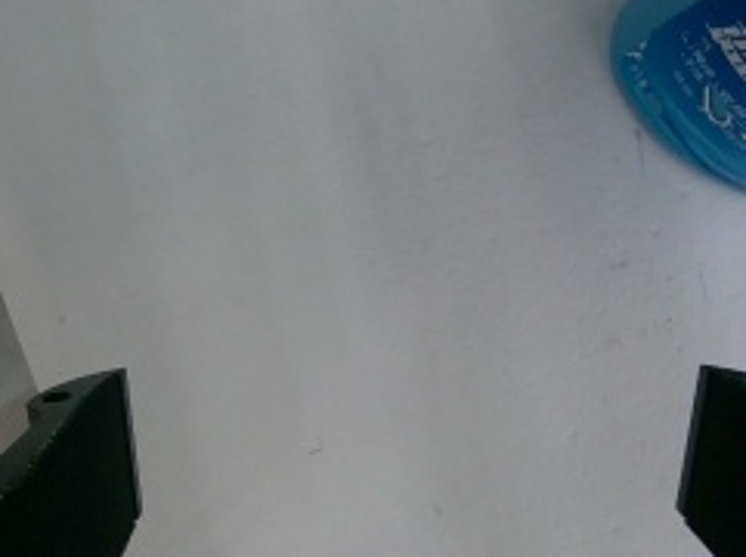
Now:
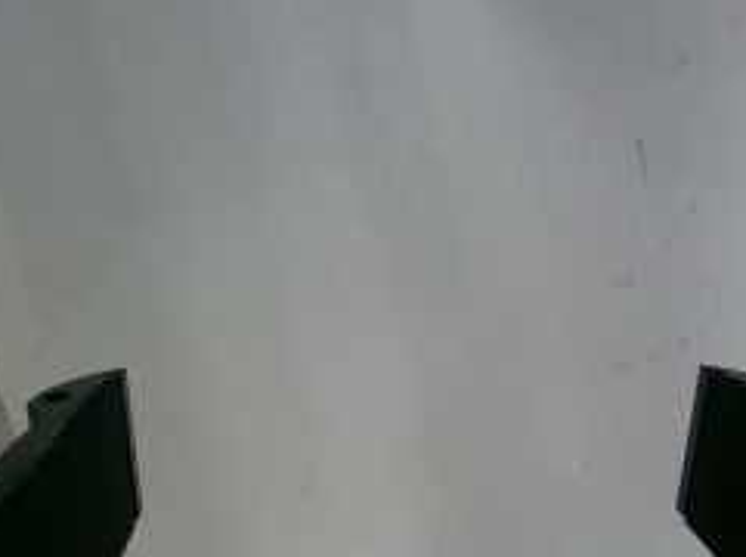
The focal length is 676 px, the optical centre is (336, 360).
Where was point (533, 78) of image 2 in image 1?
[542, 68]
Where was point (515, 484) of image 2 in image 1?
[509, 449]
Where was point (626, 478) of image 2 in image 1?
[612, 446]
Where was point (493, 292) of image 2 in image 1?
[496, 269]
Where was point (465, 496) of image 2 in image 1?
[463, 460]
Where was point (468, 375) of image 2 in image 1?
[470, 347]
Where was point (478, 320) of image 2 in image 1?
[481, 295]
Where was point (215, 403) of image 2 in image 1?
[229, 368]
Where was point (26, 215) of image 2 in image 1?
[51, 181]
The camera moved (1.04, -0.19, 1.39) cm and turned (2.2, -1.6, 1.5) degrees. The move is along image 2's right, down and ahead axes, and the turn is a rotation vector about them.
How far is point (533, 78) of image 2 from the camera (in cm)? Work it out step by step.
Match in image 1: (542, 68)
Lens distortion: small
Corrected for the turn = (542, 68) rotated by (-2.2, 1.6, -1.5) degrees = (552, 90)
Parallax in x = 552 − 533 = 19 px
Pixels from centre = 552 − 336 = 216 px
Depth = (focal length × move right − pixels from centre × move ahead) ÷ parallax = (676 × 1.04 − 216 × 1.39) ÷ 19 = (703.04 − 300.24) ÷ 19 = 402.8 ÷ 19 = 21.2 cm
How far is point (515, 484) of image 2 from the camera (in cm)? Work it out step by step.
Match in image 1: (509, 449)
Lens distortion: small
Corrected for the turn = (509, 449) rotated by (-2.2, 1.6, -1.5) degrees = (533, 471)
Parallax in x = 533 − 515 = 18 px
Pixels from centre = 533 − 336 = 197 px
Depth = (focal length × move right − pixels from centre × move ahead) ÷ parallax = (676 × 1.04 − 197 × 1.39) ÷ 18 = (703.04 − 273.83) ÷ 18 = 429.21 ÷ 18 = 23.8 cm
